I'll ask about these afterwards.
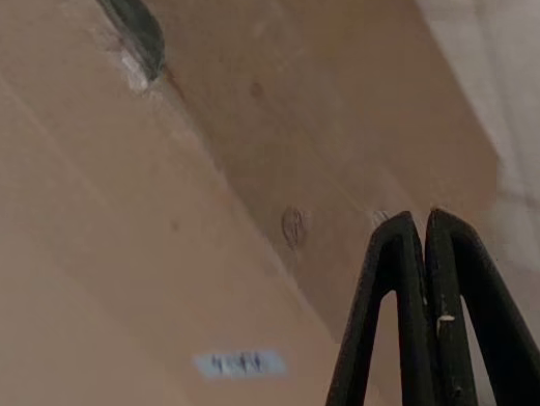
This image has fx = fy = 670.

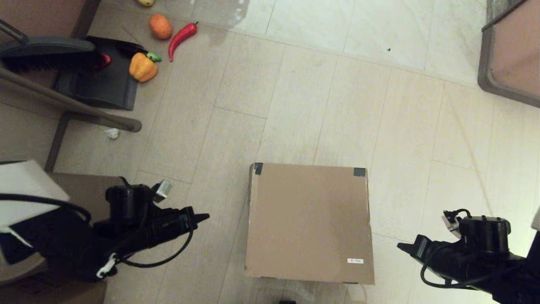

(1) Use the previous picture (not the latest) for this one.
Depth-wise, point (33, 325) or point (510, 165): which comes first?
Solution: Point (33, 325)
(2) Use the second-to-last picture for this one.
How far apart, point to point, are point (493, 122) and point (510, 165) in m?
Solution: Roughly 0.026 m
